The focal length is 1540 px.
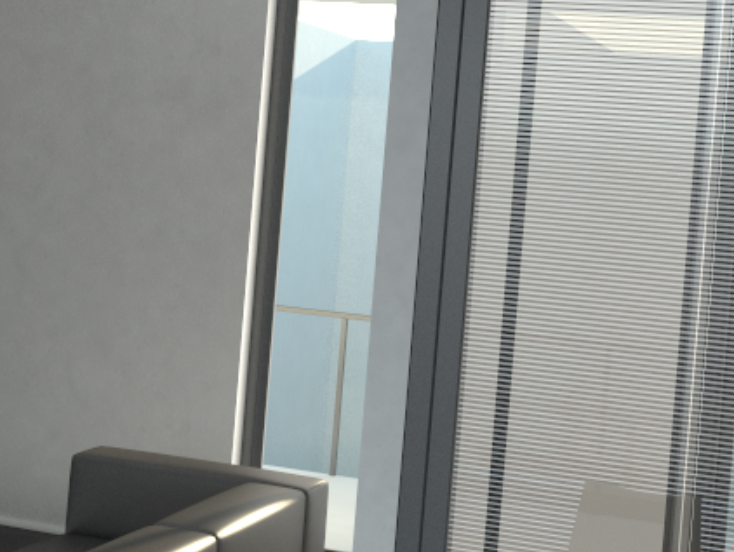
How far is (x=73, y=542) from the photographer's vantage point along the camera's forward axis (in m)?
5.39

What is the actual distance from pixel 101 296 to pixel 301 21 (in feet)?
5.03

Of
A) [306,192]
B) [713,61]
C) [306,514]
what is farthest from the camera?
[306,192]

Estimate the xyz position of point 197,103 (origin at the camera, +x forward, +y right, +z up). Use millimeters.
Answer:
(6783, -751, 763)

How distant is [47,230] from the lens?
7.03 metres

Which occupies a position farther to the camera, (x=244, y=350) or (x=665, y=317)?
(x=244, y=350)

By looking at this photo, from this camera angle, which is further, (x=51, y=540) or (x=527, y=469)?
(x=51, y=540)

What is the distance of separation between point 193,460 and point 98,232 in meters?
1.75

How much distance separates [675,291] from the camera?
169cm

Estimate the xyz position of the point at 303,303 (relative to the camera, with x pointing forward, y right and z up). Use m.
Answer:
(6.77, -0.28, -0.12)

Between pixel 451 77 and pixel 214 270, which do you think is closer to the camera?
pixel 451 77

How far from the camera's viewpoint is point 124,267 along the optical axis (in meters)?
6.92

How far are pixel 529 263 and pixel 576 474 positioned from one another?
238 mm

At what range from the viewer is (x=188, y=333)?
22.4 ft

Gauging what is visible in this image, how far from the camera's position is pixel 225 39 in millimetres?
6731

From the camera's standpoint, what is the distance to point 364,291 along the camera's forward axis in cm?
669

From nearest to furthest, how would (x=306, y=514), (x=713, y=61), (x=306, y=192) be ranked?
(x=713, y=61) < (x=306, y=514) < (x=306, y=192)

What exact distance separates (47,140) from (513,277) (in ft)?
18.2

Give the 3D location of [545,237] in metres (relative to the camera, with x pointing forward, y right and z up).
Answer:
(1.73, 0.20, 0.04)

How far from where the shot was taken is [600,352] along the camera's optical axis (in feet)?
5.63

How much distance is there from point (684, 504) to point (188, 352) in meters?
5.27

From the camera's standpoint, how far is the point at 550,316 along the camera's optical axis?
1.73 meters

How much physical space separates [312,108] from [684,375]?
514 centimetres
